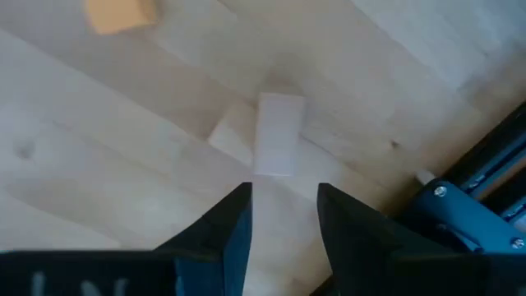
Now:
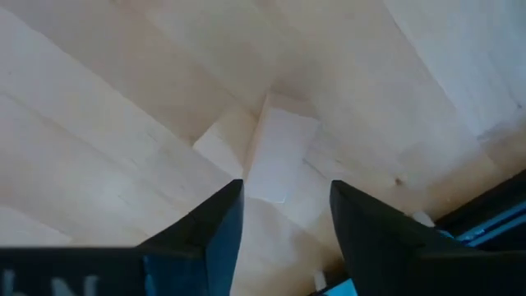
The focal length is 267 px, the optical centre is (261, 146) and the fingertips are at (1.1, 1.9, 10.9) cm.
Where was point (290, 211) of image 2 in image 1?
[300, 186]
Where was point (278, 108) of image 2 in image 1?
[270, 101]
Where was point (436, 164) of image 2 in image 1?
[425, 122]
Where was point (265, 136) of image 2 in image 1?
[263, 127]
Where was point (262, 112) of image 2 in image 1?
[258, 104]
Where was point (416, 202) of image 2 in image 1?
[415, 161]
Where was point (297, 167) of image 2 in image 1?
[297, 145]
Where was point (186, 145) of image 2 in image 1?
[202, 142]
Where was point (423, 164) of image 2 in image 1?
[413, 124]
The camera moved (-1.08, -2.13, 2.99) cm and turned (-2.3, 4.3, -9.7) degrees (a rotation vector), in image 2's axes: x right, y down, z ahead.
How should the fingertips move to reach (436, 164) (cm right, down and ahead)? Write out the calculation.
Same point in image 1: (425, 122)
Lens distortion: small
Corrected for the turn = (425, 122) rotated by (2.3, -4.3, 9.7) degrees = (401, 138)
Shift in x = 401 − 436 = -35 px
Pixels from centre = 401 − 261 = 140 px
Depth = (focal length × move right − pixels from centre × move ahead) / shift = (267 × (-1.08) − 140 × 2.99) / (-35) = (-288.36 − 418.6) / (-35) = -706.96 / (-35) = 20.2 cm
Right of the camera ≈ 13.5 cm
Down from the camera ≈ 1.3 cm
Offset = (right, down, depth) − fingertips = (13.5, 1.3, 20.2) − (1.1, 1.9, 10.9) = (12.4, -0.6, 9.3) cm
Between the fingers? no
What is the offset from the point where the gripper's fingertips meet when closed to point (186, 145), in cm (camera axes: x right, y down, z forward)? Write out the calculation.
Same point in image 1: (202, 142)
Lens distortion: small
Corrected for the turn = (202, 142) rotated by (2.3, -4.3, 9.7) degrees = (183, 119)
Shift in y = 119 − 145 = -26 px
Pixels from centre = 119 − 146 = -27 px
Depth = (focal length × move down − pixels from centre × move ahead) / shift = (267 × (-2.13) − (-27) × 2.99) / (-26) = (-568.71 − (-80.73)) / (-26) = -487.98 / (-26) = 18.8 cm
Right of the camera = (x − centre x) × depth / focal length = (186 − 261) × 18.8 / 267 = -5.3 cm
Down from the camera = (y − centre y) × depth / focal length = (145 − 146) × 18.8 / 267 = -0.1 cm
Offset = (right, down, depth) − fingertips = (-5.3, -0.1, 18.8) − (1.1, 1.9, 10.9) = (-6.4, -2.0, 7.9) cm
Between the fingers? no
